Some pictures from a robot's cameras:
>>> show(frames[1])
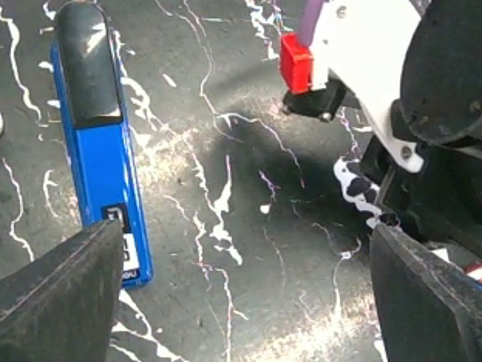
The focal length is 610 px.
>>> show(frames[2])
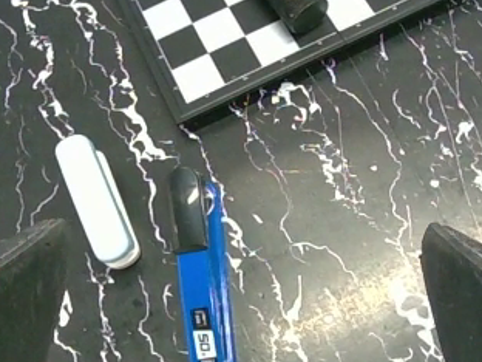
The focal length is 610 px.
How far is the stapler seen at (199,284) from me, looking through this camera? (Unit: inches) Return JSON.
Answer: {"answer_in": 16.8}
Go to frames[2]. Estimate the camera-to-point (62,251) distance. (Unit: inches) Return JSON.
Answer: {"answer_in": 5.8}
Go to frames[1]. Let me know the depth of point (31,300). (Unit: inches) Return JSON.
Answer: {"answer_in": 3.7}
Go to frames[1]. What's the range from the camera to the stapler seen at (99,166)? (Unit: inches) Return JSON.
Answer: {"answer_in": 11.9}
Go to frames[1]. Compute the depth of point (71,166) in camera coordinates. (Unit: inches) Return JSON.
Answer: {"answer_in": 13.5}
